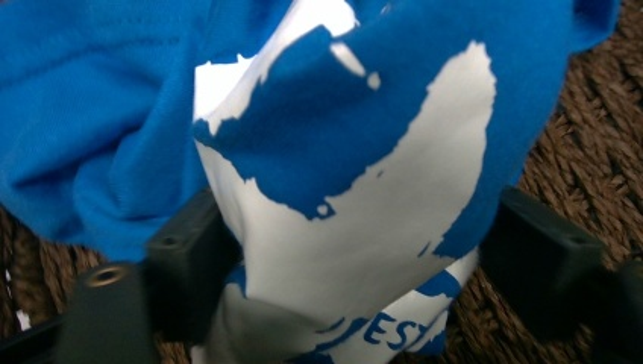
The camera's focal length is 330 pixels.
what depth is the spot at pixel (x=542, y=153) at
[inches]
4.4 inches
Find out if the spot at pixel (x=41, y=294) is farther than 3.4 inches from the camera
Yes
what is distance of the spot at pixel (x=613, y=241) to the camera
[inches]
4.2 inches
